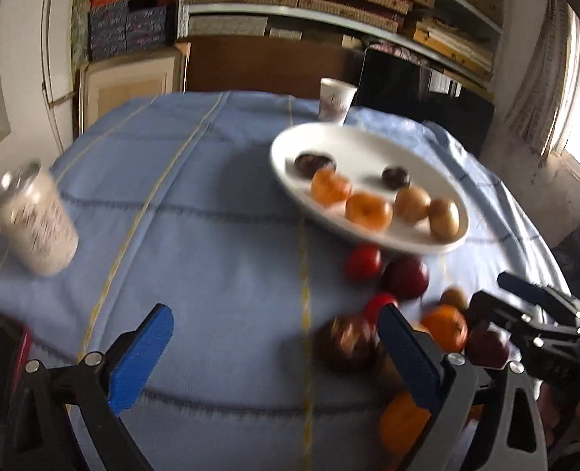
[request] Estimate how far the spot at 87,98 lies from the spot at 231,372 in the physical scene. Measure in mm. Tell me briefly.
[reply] Around 1519 mm, point to point.
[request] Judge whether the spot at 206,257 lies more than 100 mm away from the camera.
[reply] yes
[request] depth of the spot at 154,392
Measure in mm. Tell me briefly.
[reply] Roughly 116 mm from the viewpoint.
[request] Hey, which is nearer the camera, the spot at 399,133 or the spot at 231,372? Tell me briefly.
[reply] The spot at 231,372 is the nearer one.
